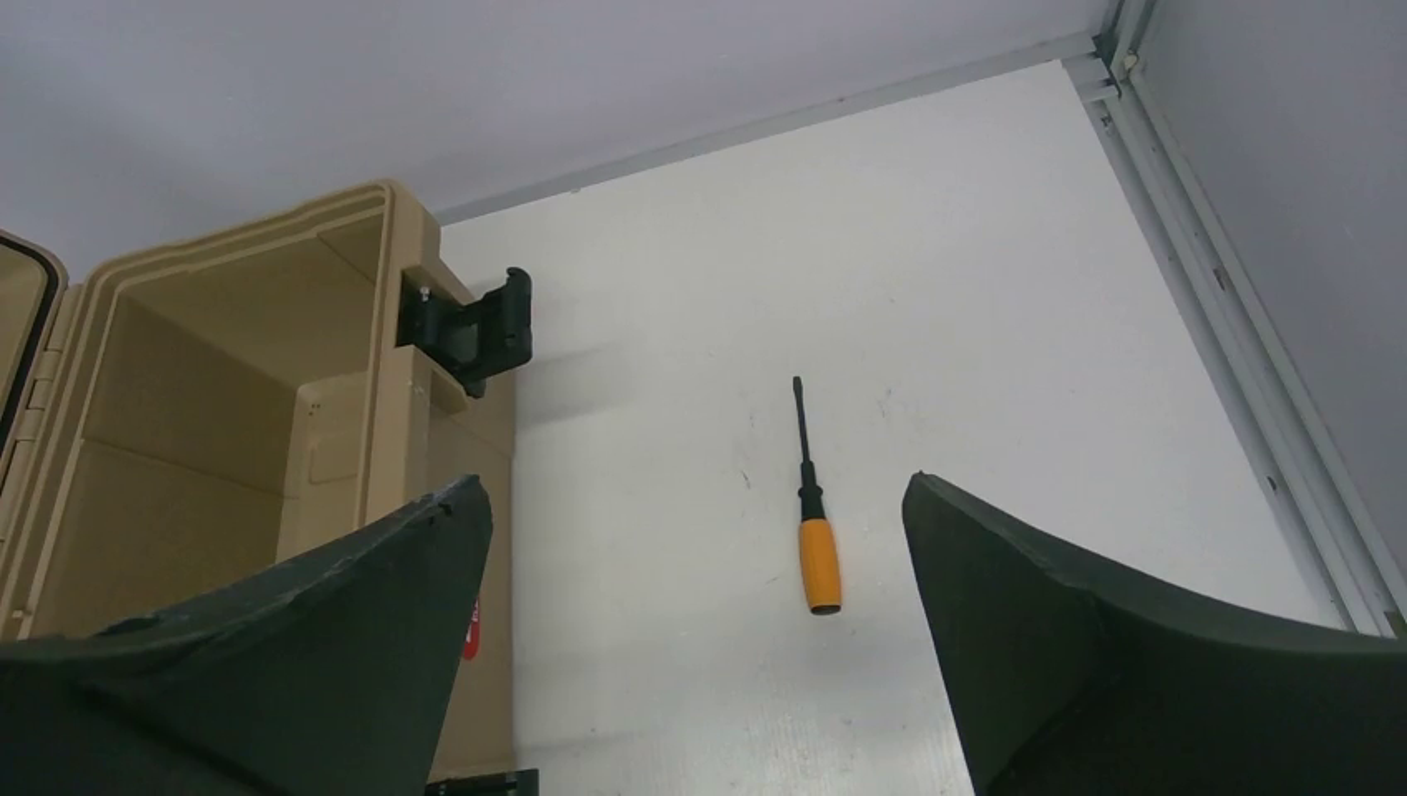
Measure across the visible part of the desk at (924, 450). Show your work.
True size ≈ 46.3 cm
Endpoints: (513, 564), (1207, 373)
Size in the image = √((1207 - 513)² + (564 - 373)²) = 720 px
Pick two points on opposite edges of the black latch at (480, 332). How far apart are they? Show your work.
True size ≈ 7.1 cm
Endpoints: (397, 332), (531, 332)
Size in the image = 531 - 397 = 134 px
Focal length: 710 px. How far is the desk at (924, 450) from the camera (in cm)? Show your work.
Distance from the camera = focal length × true size / size in the image = 710 × 46.3 / 720 = 45.7 cm
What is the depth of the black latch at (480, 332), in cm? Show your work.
Distance from the camera = focal length × true size / size in the image = 710 × 7.1 / 134 = 37.6 cm
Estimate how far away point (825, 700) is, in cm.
40.9
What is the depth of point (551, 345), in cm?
55.2
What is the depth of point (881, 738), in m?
0.394
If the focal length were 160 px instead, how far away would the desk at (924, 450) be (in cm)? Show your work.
Distance from the camera = focal length × true size / size in the image = 160 × 46.3 / 720 = 10.3 cm
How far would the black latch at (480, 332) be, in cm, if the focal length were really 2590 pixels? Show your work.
Distance from the camera = focal length × true size / size in the image = 2590 × 7.1 / 134 = 137.2 cm
